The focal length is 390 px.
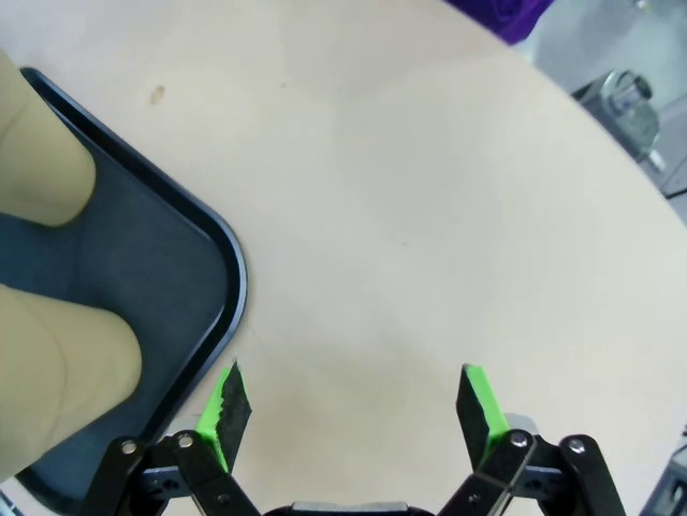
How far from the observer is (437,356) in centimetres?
25.2

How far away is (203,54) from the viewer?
259mm

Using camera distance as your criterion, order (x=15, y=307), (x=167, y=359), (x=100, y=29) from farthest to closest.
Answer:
(x=100, y=29), (x=167, y=359), (x=15, y=307)

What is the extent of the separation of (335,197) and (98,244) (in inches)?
6.62

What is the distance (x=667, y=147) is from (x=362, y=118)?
6.281ft

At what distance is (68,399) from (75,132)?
0.21 m

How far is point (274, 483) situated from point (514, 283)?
0.22m

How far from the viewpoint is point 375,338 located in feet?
0.81

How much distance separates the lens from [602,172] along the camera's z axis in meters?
0.29

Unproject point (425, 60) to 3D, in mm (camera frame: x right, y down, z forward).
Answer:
(62, -169, 283)

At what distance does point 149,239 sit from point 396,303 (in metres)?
0.17

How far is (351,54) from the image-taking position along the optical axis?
275mm

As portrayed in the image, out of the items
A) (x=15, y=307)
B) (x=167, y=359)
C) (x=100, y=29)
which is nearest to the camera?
(x=15, y=307)

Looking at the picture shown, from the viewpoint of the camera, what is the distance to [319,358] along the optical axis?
242mm

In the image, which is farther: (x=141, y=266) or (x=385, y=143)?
(x=385, y=143)

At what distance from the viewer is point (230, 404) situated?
0.385 feet

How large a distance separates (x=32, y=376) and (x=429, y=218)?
244 mm

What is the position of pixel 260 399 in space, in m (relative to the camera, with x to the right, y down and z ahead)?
(-0.056, 0.083, 0.234)

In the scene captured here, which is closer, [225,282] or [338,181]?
[225,282]

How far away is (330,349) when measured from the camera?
0.24m

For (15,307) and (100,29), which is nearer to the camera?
(15,307)

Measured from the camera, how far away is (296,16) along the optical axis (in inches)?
10.79

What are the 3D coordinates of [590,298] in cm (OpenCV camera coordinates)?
(19.6, 2.4, 27.3)
